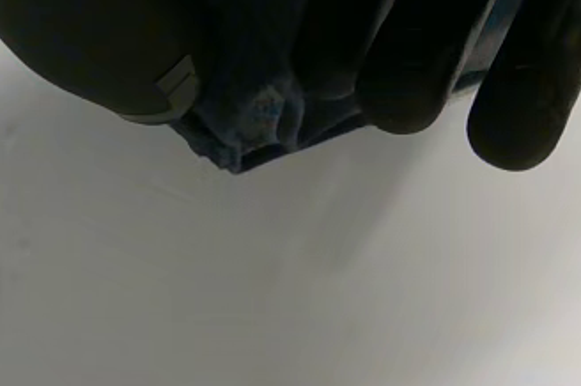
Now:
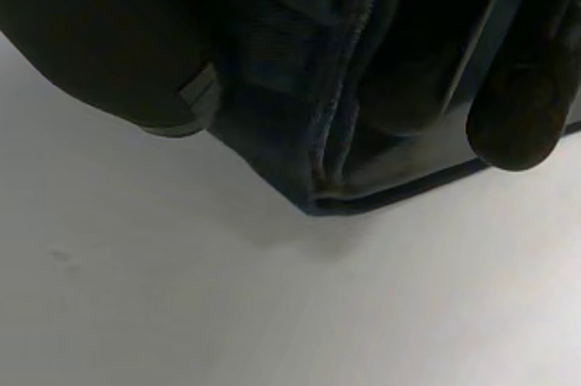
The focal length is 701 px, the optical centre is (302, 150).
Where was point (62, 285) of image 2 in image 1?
[142, 208]
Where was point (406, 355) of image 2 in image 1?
[450, 267]
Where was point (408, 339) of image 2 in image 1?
[451, 253]
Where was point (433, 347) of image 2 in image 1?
[475, 260]
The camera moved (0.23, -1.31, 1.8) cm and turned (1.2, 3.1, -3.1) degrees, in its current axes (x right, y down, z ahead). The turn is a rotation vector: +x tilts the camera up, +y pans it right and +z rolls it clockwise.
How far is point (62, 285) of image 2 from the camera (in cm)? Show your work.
Match in image 1: (142, 208)
Lens distortion: small
With the camera's turn undone = (142, 208) rotated by (-1.2, -3.1, 3.1) degrees = (98, 214)
Parallax in y = 214 - 285 = -71 px
Pixels from centre = 214 - 150 = 64 px
Depth = (focal length * move down - pixels from centre * move ahead) / parallax = (701 * (-1.31) - 64 * 1.8) / (-71) = (-918.31 - 115.2) / (-71) = -1033.51 / (-71) = 14.6 cm
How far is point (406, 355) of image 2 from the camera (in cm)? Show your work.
Match in image 1: (450, 267)
Lens distortion: small
With the camera's turn undone = (450, 267) rotated by (-1.2, -3.1, 3.1) degrees = (404, 288)
Parallax in y = 288 - 355 = -67 px
Pixels from centre = 288 - 150 = 138 px
Depth = (focal length * move down - pixels from centre * move ahead) / parallax = (701 * (-1.31) - 138 * 1.8) / (-67) = (-918.31 - 248.4) / (-67) = -1166.71 / (-67) = 17.4 cm
